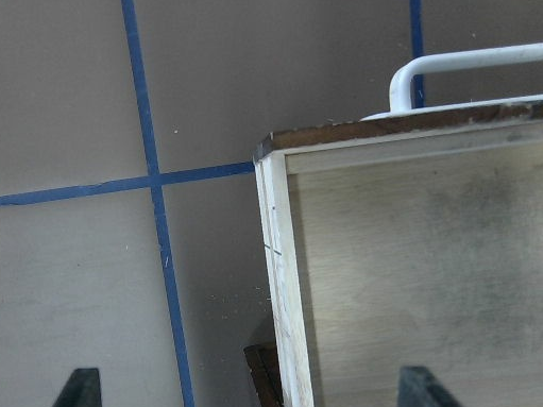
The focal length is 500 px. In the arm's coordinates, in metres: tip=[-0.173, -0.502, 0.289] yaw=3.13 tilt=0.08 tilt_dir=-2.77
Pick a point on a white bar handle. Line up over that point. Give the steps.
White bar handle: pixel (437, 63)
Where the gripper would land: (208, 237)
Error right in the picture: about 0.128 m
Error up in the picture: about 0.120 m
Picture right, in the arm's axes = (cos(yaw), sin(yaw)) = (cos(3.13), sin(3.13)) = (-1.000, 0.012)
Picture up, in the arm's axes = (-sin(yaw), cos(yaw)) = (-0.012, -1.000)
Move = error right * picture right + error up * picture up = 0.128 * (-1.000, 0.012) + 0.120 * (-0.012, -1.000) = (-0.129, -0.118) m
Target = tip + move = (-0.173, -0.502) + (-0.129, -0.118) = (-0.302, -0.620) m
Length of the move = sqrt((-0.129)^2 + (-0.118)^2) = 0.175 m
Lined up to begin with (within 0.02 m)? 0.175 >= 0.02, so no
